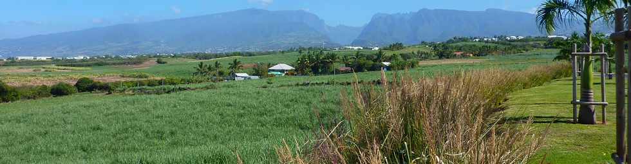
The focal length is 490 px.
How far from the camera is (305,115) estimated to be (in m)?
18.5

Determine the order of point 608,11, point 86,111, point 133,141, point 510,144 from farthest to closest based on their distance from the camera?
point 86,111
point 133,141
point 608,11
point 510,144

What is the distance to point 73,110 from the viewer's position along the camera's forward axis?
88.0 feet

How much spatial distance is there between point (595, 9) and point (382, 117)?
6.66 m

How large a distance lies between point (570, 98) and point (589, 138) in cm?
564

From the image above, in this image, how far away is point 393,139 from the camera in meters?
3.28

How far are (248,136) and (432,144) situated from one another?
41.6ft

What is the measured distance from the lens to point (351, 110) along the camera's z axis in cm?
405

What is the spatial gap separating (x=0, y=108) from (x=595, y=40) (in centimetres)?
4192

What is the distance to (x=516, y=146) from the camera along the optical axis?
2951 mm

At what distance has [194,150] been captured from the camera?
9.12 meters

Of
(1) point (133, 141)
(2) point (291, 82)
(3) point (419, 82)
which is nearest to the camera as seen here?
(3) point (419, 82)

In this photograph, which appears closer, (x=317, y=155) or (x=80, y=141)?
(x=317, y=155)

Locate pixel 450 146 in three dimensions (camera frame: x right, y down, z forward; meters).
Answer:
(0.76, 0.37, 2.79)

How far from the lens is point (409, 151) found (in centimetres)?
328

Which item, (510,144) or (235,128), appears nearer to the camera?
(510,144)

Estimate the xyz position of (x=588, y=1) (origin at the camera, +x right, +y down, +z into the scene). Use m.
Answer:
(4.43, -1.31, 7.98)

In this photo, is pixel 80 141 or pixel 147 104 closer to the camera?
pixel 80 141

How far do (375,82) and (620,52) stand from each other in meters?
2.18

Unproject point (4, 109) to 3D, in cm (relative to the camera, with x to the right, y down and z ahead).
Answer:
(-2412, 215, 3816)

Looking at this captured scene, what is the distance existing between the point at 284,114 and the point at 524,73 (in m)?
8.90

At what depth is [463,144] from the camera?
9.45 ft

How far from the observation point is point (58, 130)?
1928 centimetres
